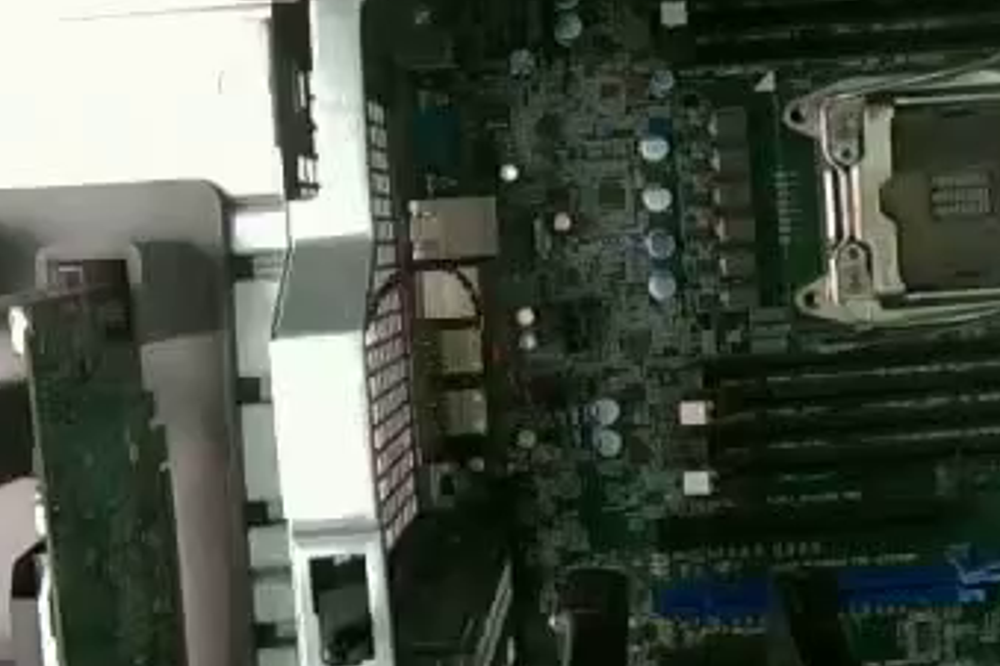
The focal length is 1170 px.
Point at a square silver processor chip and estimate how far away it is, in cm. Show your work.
Location: (960, 190)
Opposite edges: (950, 72), (966, 319)
Span in the image = sqrt((966 - 950)^2 + (319 - 72)^2) = 248 px
Real span ≈ 7.5 cm
Distance = focal length * real span / span in the image = 1170 * 7.5 / 248 = 35.4 cm
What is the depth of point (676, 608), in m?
0.355
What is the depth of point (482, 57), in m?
0.354
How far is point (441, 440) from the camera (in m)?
0.340
